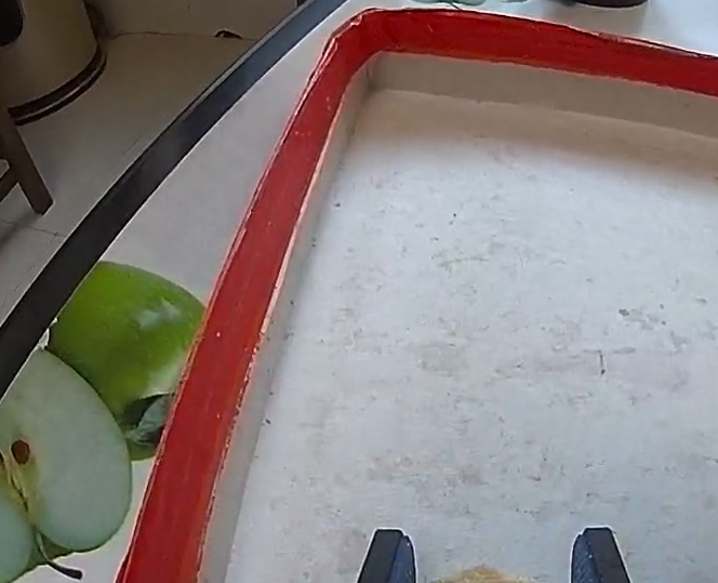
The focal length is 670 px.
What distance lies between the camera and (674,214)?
0.602 ft

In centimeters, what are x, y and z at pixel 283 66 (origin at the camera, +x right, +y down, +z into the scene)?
(-2.8, -7.8, 22.3)

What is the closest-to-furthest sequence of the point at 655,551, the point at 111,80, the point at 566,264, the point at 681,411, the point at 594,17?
the point at 655,551 → the point at 681,411 → the point at 566,264 → the point at 594,17 → the point at 111,80

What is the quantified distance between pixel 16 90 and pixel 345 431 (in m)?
1.897

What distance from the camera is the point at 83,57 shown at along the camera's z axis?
173.8cm

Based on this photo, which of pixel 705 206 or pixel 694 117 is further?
pixel 694 117

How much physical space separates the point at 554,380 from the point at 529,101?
110 mm

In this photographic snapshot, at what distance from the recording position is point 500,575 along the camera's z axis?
9.6 cm

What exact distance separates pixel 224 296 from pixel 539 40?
0.460 feet

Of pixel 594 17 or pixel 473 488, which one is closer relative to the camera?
pixel 473 488

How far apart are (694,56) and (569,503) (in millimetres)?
155

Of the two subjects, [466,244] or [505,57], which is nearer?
[466,244]

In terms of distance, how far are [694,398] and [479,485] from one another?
0.058 m

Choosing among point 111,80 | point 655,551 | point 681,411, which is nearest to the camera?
point 655,551

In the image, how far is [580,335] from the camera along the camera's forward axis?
15.8 cm

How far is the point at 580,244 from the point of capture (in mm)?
177

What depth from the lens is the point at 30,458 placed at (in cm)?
14.2

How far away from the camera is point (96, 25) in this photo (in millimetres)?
1935

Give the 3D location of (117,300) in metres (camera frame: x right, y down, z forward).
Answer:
(-0.063, 0.001, 0.165)

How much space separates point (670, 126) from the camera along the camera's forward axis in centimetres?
21.0

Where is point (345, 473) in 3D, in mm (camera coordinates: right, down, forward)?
(-4, 39, 141)

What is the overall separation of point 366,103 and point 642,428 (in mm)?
137

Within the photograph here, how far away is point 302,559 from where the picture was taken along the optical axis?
0.129 metres
